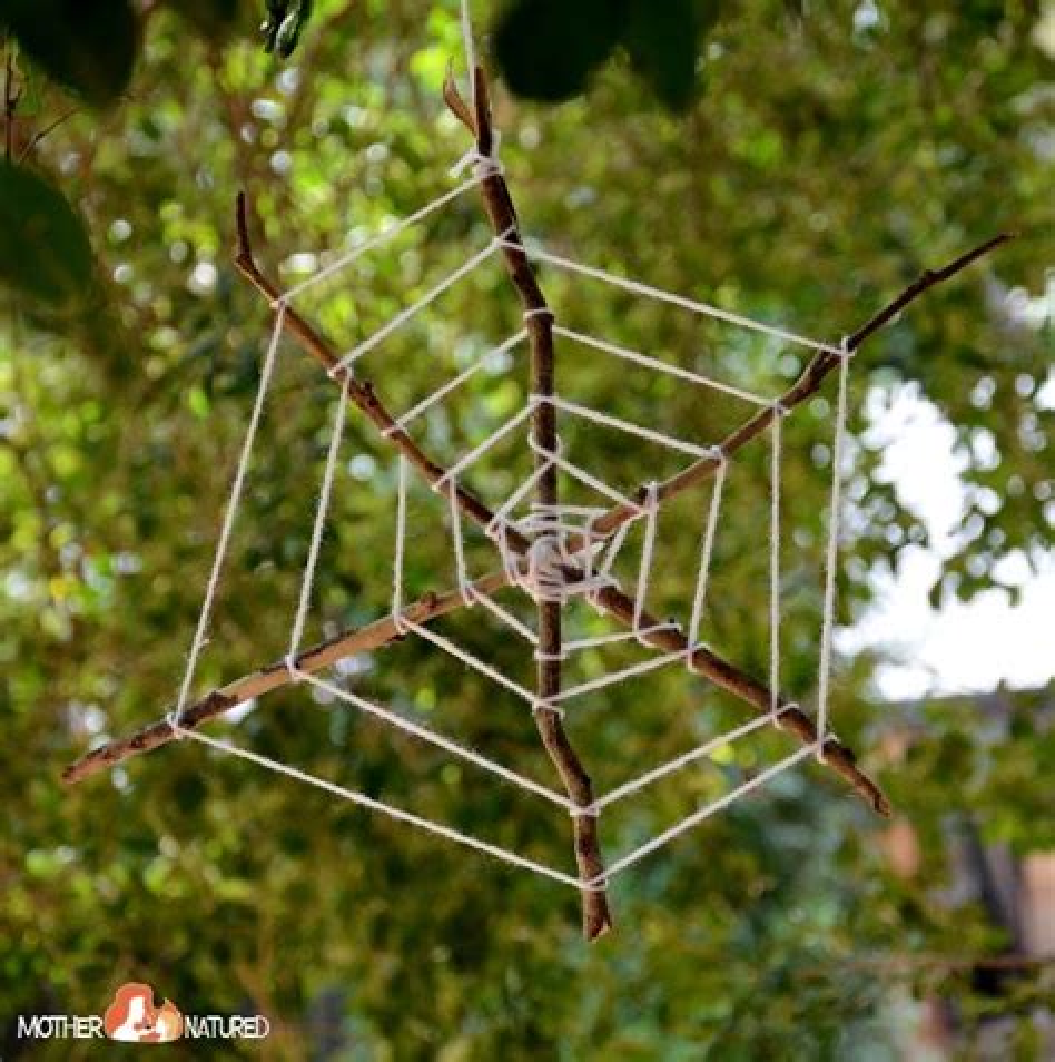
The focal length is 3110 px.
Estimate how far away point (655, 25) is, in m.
0.744
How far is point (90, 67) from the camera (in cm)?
70.8
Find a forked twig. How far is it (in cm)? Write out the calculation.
Position in the image: (517, 539)
Edge pixels: (70, 780), (1004, 239)
Apparent span = √((1004 - 70)² + (780 - 239)²) = 1079 px
Physical span ≈ 36.0 cm
Depth = focal length · physical span / apparent span = 3110 · 36.0 / 1079 = 103.8 cm
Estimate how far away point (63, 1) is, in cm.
70.7
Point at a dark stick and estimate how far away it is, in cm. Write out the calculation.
Position in the image: (546, 495)
Edge pixels: (479, 67), (593, 936)
Apparent span = √((593 - 479)² + (936 - 67)²) = 876 px
Physical span ≈ 29.0 cm
Depth = focal length · physical span / apparent span = 3110 · 29.0 / 876 = 103.0 cm
